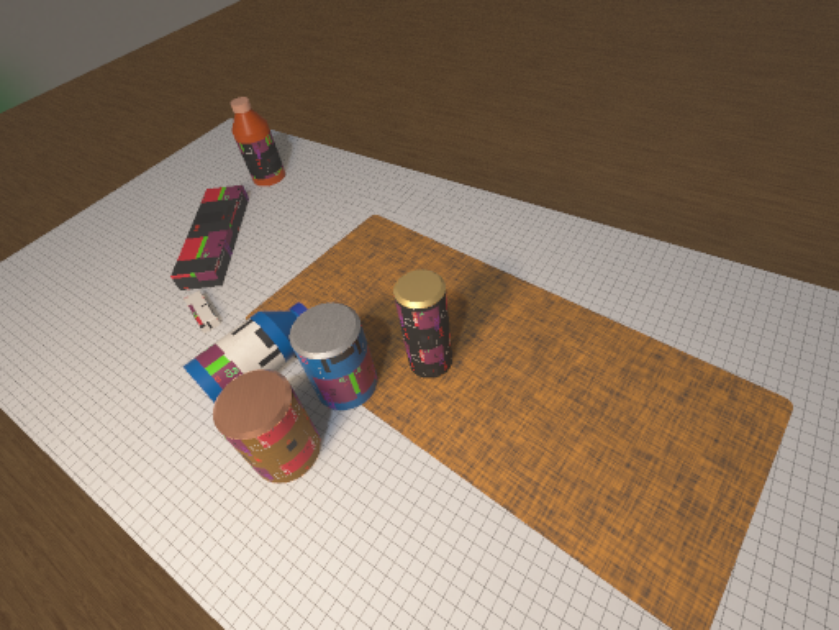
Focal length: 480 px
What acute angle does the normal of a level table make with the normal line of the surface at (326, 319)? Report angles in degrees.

0°

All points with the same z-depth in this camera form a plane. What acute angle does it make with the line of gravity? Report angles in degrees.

49°

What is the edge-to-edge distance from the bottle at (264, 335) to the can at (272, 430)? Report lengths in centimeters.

4.5 centimetres

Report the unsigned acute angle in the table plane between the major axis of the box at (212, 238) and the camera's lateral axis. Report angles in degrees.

87°

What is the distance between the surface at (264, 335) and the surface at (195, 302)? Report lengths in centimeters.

18.3 centimetres

